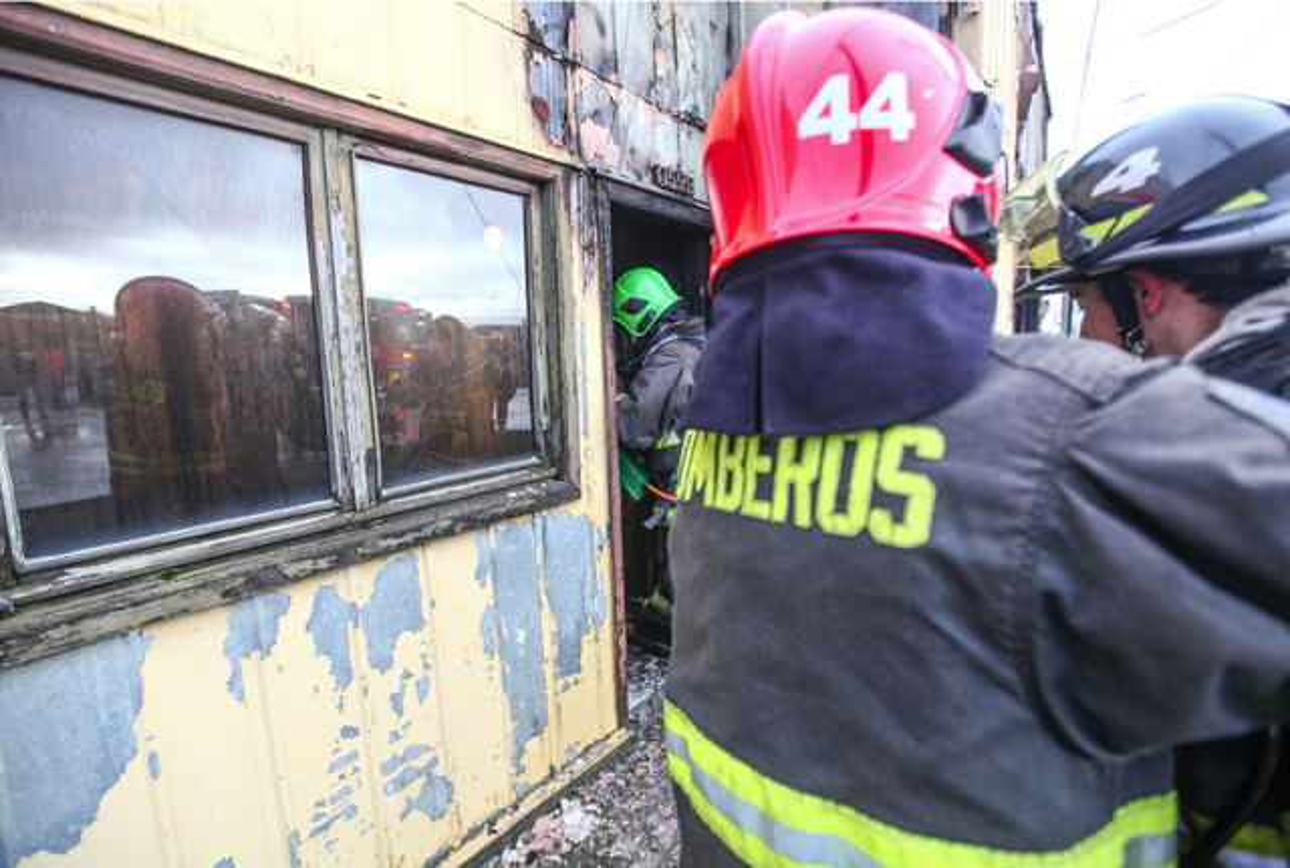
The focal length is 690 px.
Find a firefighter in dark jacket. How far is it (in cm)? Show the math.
Position in the image: (654, 409)
Edges: (650, 268), (662, 643)
Span in the image = √((662 − 650)² + (643 − 268)²) = 375 px
Physical span ≈ 168.3 cm
Depth = focal length × physical span / span in the image = 690 × 168.3 / 375 = 309.7 cm
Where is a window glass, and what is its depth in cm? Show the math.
Position in the image: (446, 321)
Edges: (430, 176), (458, 470)
Span in the image = √((458 − 430)² + (470 − 176)²) = 295 px
Physical span ≈ 86.3 cm
Depth = focal length × physical span / span in the image = 690 × 86.3 / 295 = 201.9 cm
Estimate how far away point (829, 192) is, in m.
1.060
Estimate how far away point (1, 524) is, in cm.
135.9
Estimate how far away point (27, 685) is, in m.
1.356
